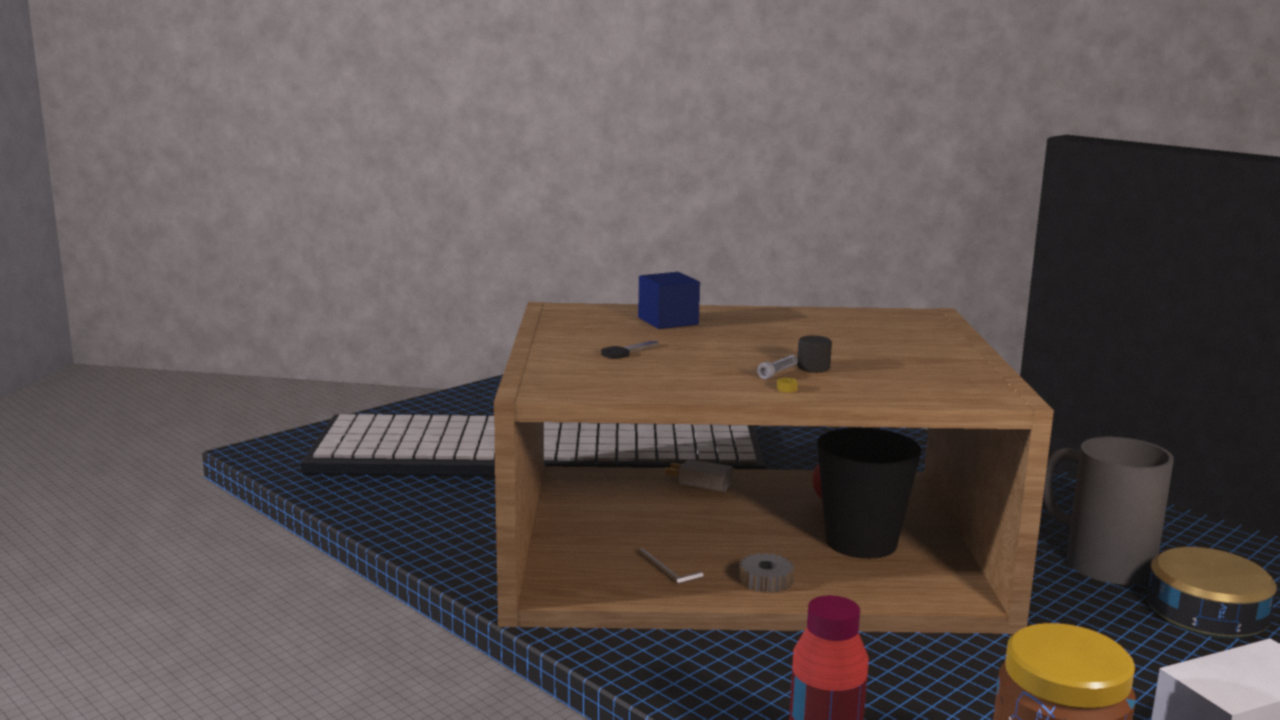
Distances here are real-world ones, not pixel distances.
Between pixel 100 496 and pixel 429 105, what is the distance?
143.9cm

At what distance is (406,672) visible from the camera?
7.565ft

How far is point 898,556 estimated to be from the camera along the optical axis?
3.170 feet

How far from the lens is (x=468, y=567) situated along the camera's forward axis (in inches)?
38.00

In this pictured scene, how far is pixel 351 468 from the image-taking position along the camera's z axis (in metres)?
1.137

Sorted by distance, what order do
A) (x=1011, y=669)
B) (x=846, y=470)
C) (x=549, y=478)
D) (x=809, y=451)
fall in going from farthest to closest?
(x=809, y=451)
(x=549, y=478)
(x=846, y=470)
(x=1011, y=669)

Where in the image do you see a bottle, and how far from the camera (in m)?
[829,663], 0.695 m

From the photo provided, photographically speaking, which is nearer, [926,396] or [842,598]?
[842,598]

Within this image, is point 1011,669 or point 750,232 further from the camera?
point 750,232

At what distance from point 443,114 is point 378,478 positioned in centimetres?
266.6

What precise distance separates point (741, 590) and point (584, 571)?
0.121 meters

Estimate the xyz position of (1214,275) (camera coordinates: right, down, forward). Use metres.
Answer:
(0.978, -0.144, 2.079)

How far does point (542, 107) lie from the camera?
3586 millimetres

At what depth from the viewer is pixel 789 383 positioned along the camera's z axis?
856 mm

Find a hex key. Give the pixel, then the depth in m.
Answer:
(668, 570), 0.928 m

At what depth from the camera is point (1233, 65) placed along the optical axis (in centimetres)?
325.2

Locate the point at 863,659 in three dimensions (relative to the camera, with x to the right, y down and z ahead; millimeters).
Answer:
(129, 172, 703)

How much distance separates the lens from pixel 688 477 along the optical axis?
1.090m

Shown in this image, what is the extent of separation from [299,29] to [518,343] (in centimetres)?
299.0
